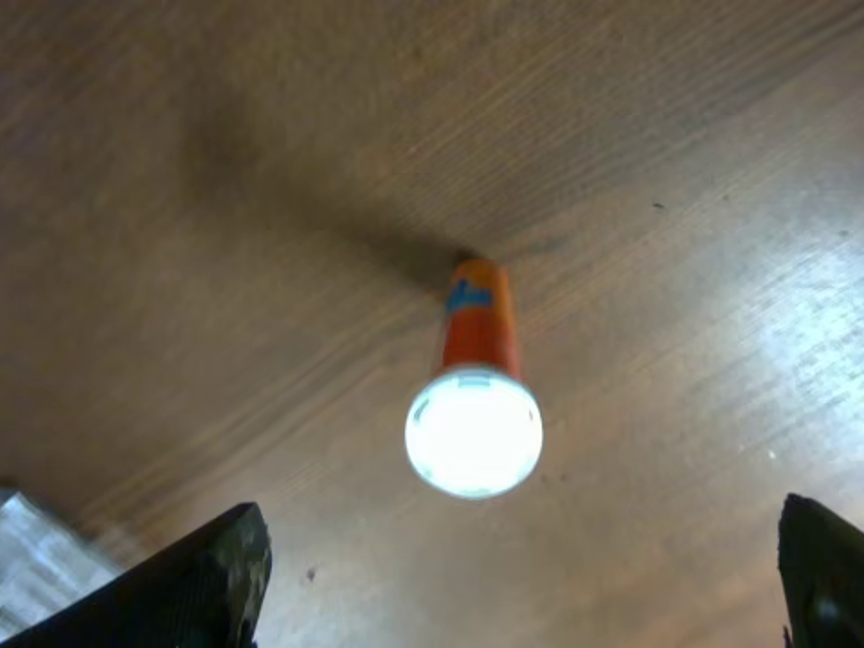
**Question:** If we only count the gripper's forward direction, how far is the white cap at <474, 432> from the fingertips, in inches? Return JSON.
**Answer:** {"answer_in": 2.0}

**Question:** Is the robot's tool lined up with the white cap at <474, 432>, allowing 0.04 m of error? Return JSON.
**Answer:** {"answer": true}

